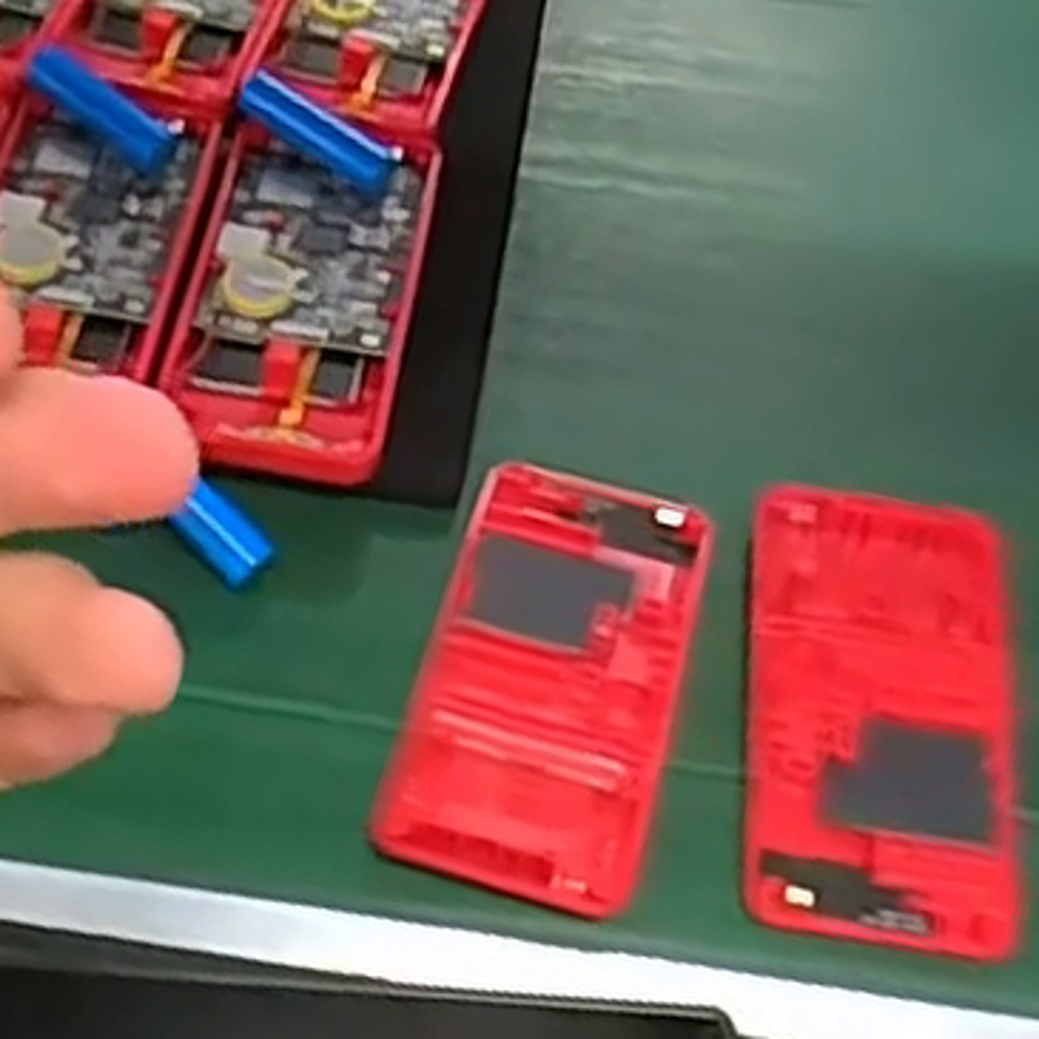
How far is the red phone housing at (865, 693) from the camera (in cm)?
43.7
